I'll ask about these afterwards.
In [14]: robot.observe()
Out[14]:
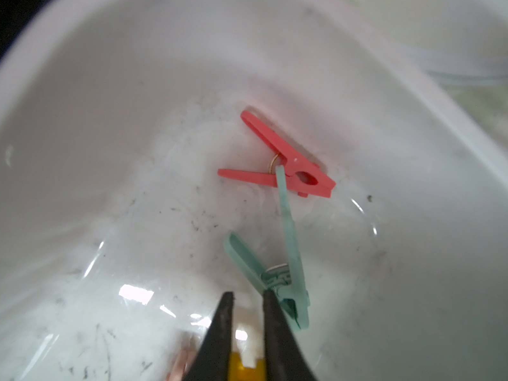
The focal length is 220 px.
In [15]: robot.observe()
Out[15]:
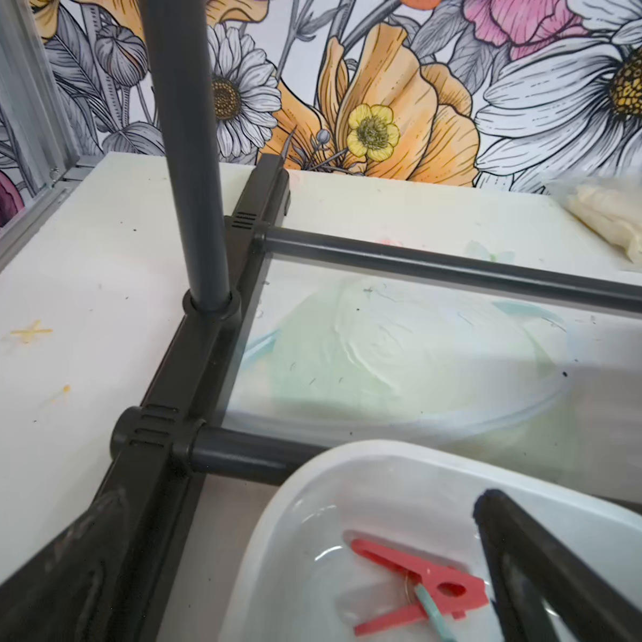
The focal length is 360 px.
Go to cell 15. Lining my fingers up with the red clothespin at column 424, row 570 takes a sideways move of five centimetres to the right.
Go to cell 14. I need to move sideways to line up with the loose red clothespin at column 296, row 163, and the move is two centimetres to the right.
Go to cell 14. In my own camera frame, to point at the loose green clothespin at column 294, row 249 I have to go up.
